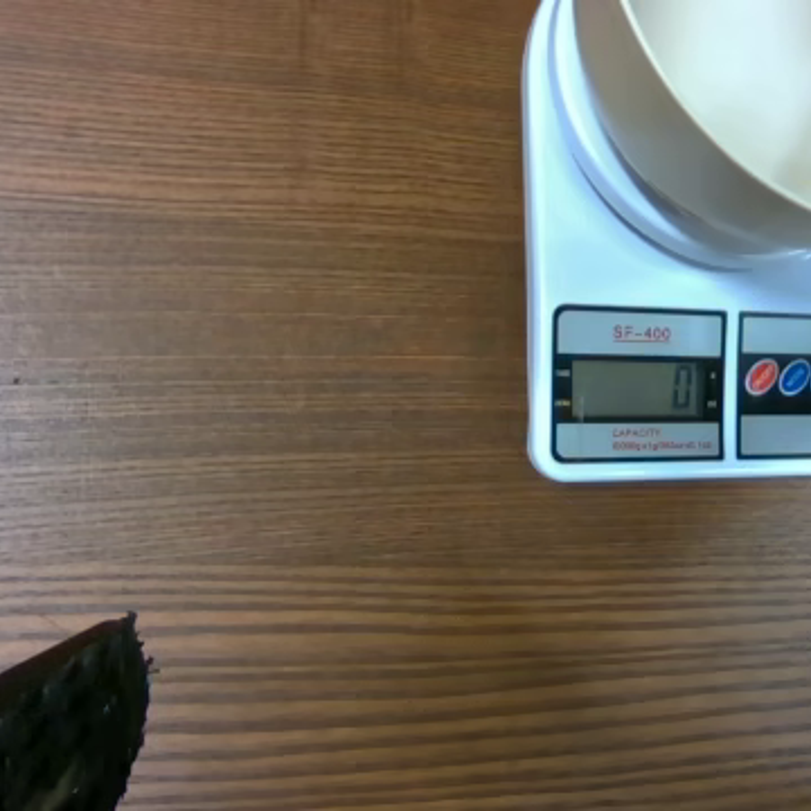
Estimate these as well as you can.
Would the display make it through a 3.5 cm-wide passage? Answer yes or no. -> yes
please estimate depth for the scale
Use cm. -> ~27.0 cm
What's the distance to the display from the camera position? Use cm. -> ~26.2 cm
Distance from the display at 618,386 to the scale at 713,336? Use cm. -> ~4.2 cm
